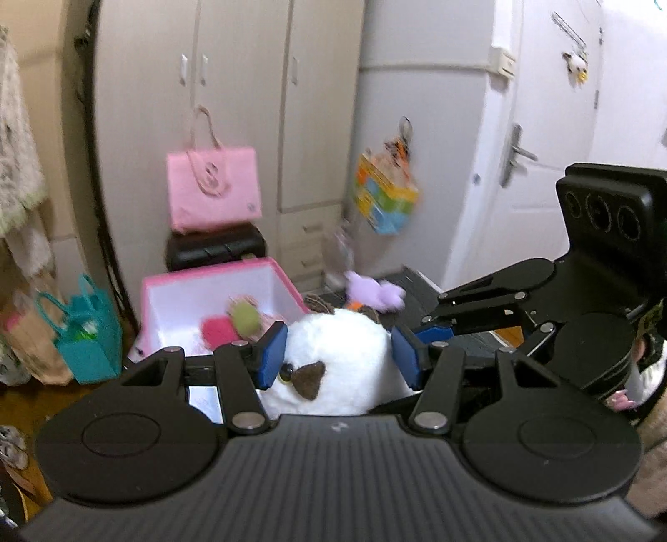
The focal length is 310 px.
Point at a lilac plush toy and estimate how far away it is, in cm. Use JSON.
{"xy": [383, 296], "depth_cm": 55.2}
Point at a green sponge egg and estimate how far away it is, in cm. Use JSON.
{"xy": [246, 319], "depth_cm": 40.0}
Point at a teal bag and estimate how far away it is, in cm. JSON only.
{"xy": [89, 339], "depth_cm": 69.8}
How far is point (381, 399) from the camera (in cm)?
13.7
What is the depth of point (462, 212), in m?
0.925
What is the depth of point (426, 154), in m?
1.011
